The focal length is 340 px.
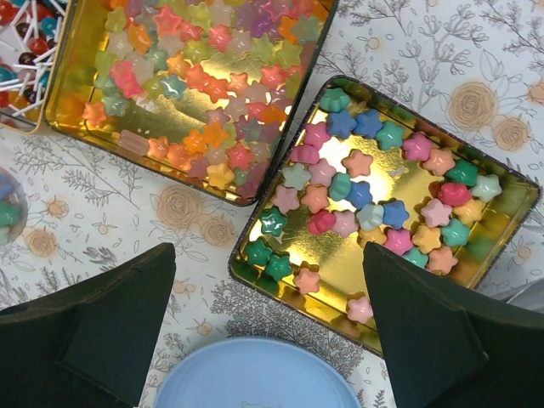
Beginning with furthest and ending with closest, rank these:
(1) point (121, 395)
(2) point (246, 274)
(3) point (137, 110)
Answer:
1. (3) point (137, 110)
2. (2) point (246, 274)
3. (1) point (121, 395)

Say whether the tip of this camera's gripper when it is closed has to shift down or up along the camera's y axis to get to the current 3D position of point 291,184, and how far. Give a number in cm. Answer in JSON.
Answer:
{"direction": "up", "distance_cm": 3.8}

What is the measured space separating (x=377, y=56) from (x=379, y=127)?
6.2 cm

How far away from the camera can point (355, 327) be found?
0.285 metres

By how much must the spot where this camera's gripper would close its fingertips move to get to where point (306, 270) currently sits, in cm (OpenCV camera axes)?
(3.1, 3.6, 14.3)

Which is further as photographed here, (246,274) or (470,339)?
(246,274)

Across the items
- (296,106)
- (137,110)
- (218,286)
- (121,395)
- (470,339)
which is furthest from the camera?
(218,286)

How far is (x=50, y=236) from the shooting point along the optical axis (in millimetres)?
315

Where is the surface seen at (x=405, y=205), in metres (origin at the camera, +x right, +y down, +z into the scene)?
(0.114, -0.002, 0.286)

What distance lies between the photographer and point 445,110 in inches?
10.92

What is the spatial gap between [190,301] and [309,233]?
13.4cm

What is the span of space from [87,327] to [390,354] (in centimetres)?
9.5

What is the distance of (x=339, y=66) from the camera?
27.7 cm

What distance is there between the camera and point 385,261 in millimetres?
120

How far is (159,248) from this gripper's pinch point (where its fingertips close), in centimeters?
4.7

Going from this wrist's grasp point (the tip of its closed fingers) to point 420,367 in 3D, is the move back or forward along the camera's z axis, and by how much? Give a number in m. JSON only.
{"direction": "back", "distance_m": 0.058}

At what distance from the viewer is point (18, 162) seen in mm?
306

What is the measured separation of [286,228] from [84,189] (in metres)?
0.190

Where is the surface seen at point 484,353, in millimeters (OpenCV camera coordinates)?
(41, 28, 64)

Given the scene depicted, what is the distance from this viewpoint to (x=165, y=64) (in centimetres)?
27.3

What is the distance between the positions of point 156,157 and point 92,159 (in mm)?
65

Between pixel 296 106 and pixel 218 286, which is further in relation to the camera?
pixel 218 286

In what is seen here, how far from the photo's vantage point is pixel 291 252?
0.298m

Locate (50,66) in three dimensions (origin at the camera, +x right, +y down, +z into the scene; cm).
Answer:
(-18.2, -11.6, 27.1)

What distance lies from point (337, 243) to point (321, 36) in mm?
165

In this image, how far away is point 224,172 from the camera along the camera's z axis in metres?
0.277

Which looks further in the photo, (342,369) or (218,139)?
(342,369)
